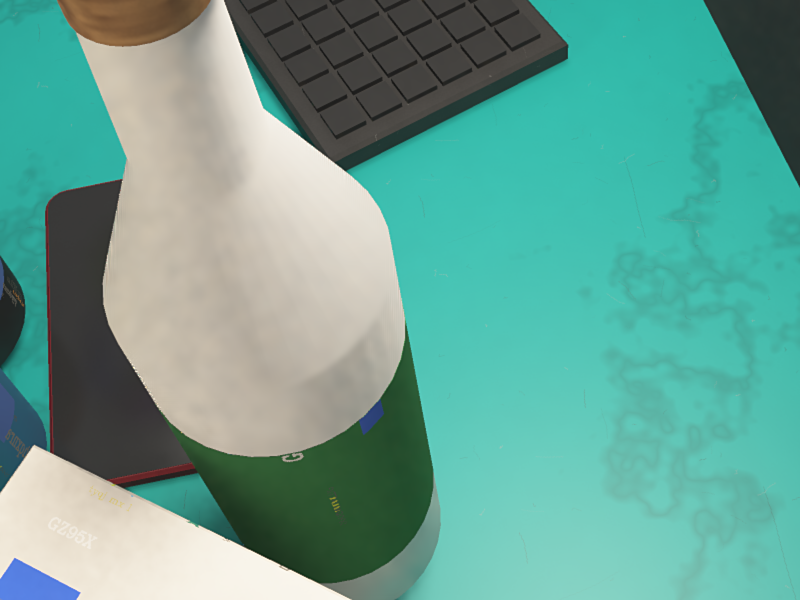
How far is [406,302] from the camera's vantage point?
516 mm

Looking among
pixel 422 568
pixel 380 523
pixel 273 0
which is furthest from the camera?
pixel 273 0

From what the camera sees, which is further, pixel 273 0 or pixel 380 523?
pixel 273 0

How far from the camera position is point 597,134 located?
55.2 centimetres

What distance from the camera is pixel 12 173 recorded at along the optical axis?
0.575m

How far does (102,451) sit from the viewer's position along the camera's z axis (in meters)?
0.484

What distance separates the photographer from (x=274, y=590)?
0.996ft

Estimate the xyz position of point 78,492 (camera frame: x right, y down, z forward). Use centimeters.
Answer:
(-8.7, 5.2, 32.3)

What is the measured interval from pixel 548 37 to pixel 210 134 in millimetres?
355

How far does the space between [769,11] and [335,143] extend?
0.652ft

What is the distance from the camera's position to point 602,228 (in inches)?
20.69

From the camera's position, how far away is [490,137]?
1.829 feet

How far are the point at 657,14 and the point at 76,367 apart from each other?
0.324 metres

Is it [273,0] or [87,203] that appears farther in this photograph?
[273,0]

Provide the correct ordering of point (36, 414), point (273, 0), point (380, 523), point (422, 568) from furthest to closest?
point (273, 0) → point (36, 414) → point (422, 568) → point (380, 523)

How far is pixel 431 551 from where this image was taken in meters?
0.451

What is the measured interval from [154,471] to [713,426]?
22.4cm

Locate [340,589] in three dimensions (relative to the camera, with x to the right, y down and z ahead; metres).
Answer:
(-0.021, 0.102, 0.420)

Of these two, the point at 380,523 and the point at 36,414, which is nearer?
the point at 380,523

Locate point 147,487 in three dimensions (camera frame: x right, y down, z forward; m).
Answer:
(-0.102, 0.076, 0.483)

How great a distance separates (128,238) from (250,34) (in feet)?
1.094

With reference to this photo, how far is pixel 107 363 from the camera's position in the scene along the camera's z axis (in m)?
0.505

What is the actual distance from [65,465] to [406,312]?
0.212 m
